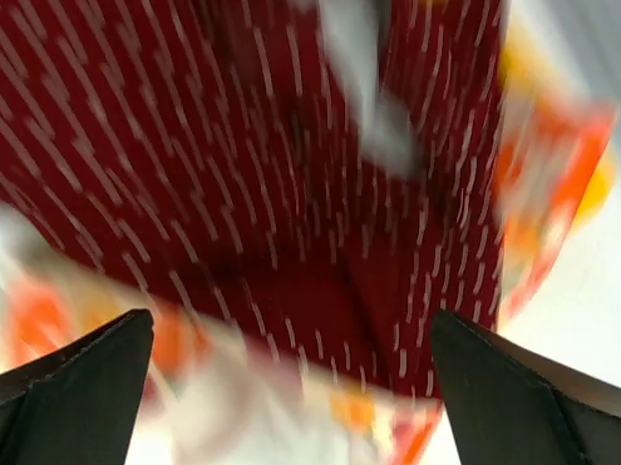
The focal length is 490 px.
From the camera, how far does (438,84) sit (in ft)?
0.824

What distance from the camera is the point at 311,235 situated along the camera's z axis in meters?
0.223

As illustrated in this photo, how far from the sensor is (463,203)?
24.6 cm

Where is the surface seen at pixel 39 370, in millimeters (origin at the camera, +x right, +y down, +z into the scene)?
(-54, 27, 94)

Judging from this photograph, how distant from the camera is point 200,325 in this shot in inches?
7.62

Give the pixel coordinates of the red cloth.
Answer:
(203, 141)

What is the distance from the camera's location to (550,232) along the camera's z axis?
25.6cm

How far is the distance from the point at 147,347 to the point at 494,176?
193 mm

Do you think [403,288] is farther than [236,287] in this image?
Yes

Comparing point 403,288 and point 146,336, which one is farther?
point 403,288

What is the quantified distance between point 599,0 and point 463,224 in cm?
23.9

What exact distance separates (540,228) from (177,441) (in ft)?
0.690

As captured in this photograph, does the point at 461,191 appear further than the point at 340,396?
Yes

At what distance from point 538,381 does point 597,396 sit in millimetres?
10

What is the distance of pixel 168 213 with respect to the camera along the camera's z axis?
8.06 inches

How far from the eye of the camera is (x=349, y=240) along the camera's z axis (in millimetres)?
228

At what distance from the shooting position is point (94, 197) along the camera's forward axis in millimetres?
199

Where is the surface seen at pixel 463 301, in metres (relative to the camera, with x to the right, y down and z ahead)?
(0.074, 0.034, 0.239)
